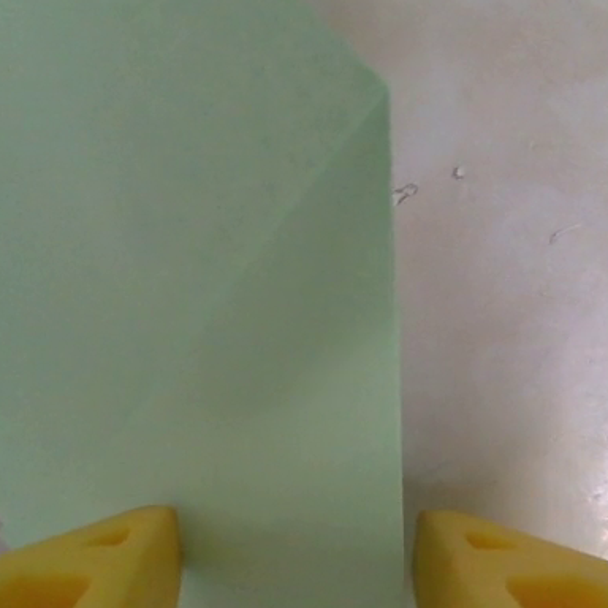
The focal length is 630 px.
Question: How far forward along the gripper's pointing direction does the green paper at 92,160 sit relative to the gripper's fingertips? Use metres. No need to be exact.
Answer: 0.04m

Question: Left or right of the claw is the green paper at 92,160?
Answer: left

